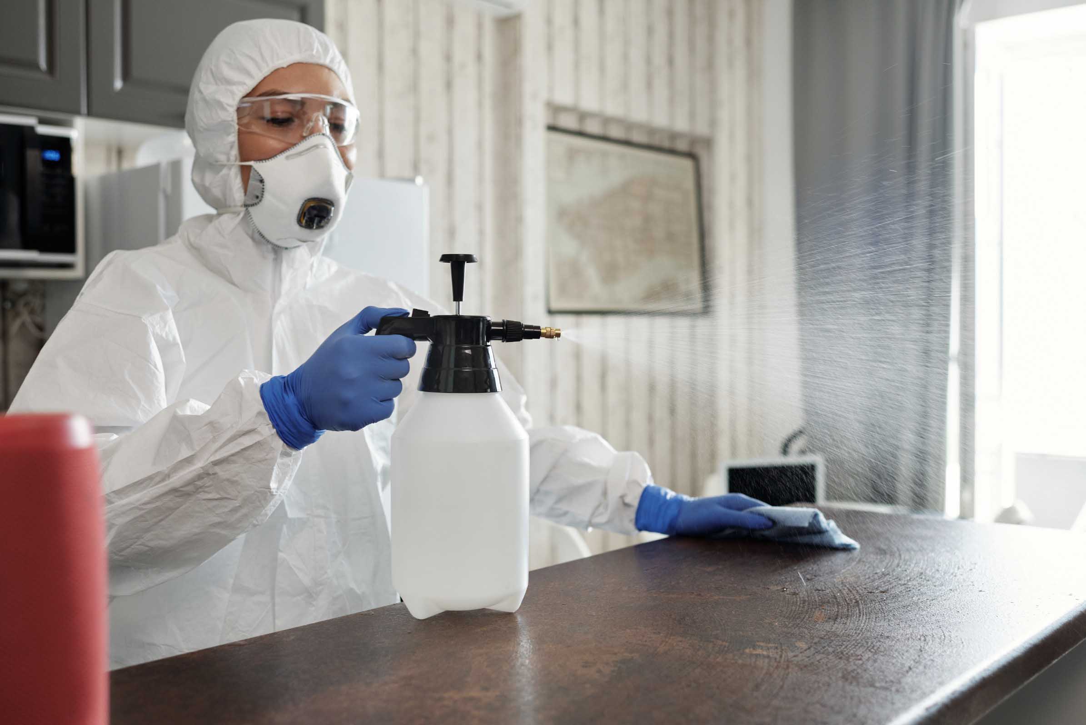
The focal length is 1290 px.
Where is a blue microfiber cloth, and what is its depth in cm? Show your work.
Location: (795, 528)
Edge pixels: (717, 534), (859, 545)
Apparent size = √((859 − 717)² + (545 − 534)²) = 142 px
Real size ≈ 14.0 cm
Distance = focal length × real size / apparent size = 1290 × 14.0 / 142 = 127.2 cm
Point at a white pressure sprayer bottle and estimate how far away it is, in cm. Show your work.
Location: (458, 469)
Edge pixels: (458, 609), (461, 254)
Apparent size = √((461 − 458)² + (609 − 254)²) = 355 px
Real size ≈ 27.5 cm
Distance = focal length × real size / apparent size = 1290 × 27.5 / 355 = 99.9 cm
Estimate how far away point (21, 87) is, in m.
1.80
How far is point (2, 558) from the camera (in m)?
0.74
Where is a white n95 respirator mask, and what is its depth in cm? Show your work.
Location: (298, 192)
Edge pixels: (260, 235), (337, 148)
Apparent size = √((337 − 260)² + (235 − 148)²) = 116 px
Real size ≈ 13.0 cm
Distance = focal length × real size / apparent size = 1290 × 13.0 / 116 = 144.6 cm
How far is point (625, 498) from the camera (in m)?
1.41
